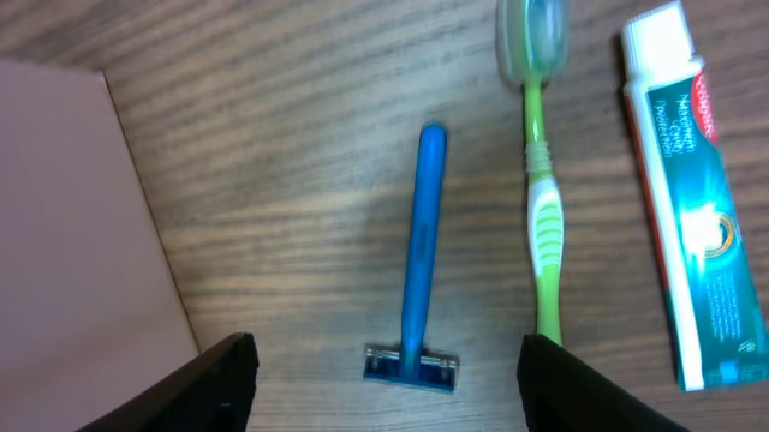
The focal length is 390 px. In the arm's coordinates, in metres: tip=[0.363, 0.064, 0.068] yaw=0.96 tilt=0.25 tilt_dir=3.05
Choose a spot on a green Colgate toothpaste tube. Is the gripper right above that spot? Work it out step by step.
Green Colgate toothpaste tube: at (703, 259)
Going straight down, the gripper lands at: (403, 262)
Gap right in the image ≈ 0.107 m
Gap up in the image ≈ 0.010 m
Image right, in the arm's axes = (cos(yaw), sin(yaw)) = (cos(0.96), sin(0.96)) = (0.574, 0.819)
Image up, in the arm's axes = (-sin(yaw), cos(yaw)) = (-0.819, 0.574)
Move = gap right · image right + gap up · image up = 0.107 · (0.574, 0.819) + 0.010 · (-0.819, 0.574) = (0.053, 0.093) m
New position = tip + move = (0.363, 0.064) + (0.053, 0.093) = (0.416, 0.157) m
Length of the move = √(0.053² + 0.093²) = 0.107 m
Lined up (within 0.02 m)? 0.107 ≥ 0.02, so no
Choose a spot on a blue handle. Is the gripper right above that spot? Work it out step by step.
Blue handle: at (425, 208)
Going straight down, the gripper lands at: (403, 262)
Gap right in the image ≈ 0.009 m
Gap up in the image ≈ 0.024 m
Image right, in the arm's axes = (cos(yaw), sin(yaw)) = (cos(0.96), sin(0.96)) = (0.574, 0.819)
Image up, in the arm's axes = (-sin(yaw), cos(yaw)) = (-0.819, 0.574)
Move = gap right · image right + gap up · image up = 0.009 · (0.574, 0.819) + 0.024 · (-0.819, 0.574) = (-0.014, 0.021) m
New position = tip + move = (0.363, 0.064) + (-0.014, 0.021) = (0.349, 0.085) m
Length of the move = √((-0.014)² + 0.021²) = 0.025 m
Lined up (within 0.02 m)? 0.025 ≥ 0.02, so no
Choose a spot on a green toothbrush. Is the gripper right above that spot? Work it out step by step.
Green toothbrush: at (532, 23)
Going straight down, the gripper lands at: (403, 262)
Gap right in the image ≈ 0.042 m
Gap up in the image ≈ 0.089 m
Image right, in the arm's axes = (cos(yaw), sin(yaw)) = (cos(0.96), sin(0.96)) = (0.574, 0.819)
Image up, in the arm's axes = (-sin(yaw), cos(yaw)) = (-0.819, 0.574)
Move = gap right · image right + gap up · image up = 0.042 · (0.574, 0.819) + 0.089 · (-0.819, 0.574) = (-0.049, 0.085) m
New position = tip + move = (0.363, 0.064) + (-0.049, 0.085) = (0.314, 0.149) m
Length of the move = √((-0.049)² + 0.085²) = 0.098 m
Lined up (within 0.02 m)? 0.098 ≥ 0.02, so no
